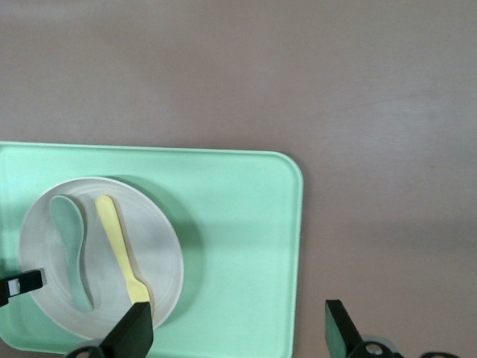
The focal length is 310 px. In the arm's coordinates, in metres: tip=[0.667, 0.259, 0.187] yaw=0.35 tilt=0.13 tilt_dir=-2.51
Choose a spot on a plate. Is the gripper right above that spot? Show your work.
Plate: at (152, 257)
Where the gripper would land: (268, 222)
Gap right in the image ~ -0.137 m
Gap up in the image ~ -0.044 m
Image right, in the arm's axes = (cos(yaw), sin(yaw)) = (cos(0.35), sin(0.35)) = (0.939, 0.343)
Image up, in the arm's axes = (-sin(yaw), cos(yaw)) = (-0.343, 0.939)
Move = gap right * image right + gap up * image up = -0.137 * (0.939, 0.343) + (-0.044) * (-0.343, 0.939) = (-0.114, -0.088) m
Target = tip + move = (0.667, 0.259) + (-0.114, -0.088) = (0.553, 0.171) m
Distance to move = sqrt((-0.114)**2 + (-0.088)**2) = 0.144 m
Lined up (within 0.02 m)? 0.144 >= 0.02, so no
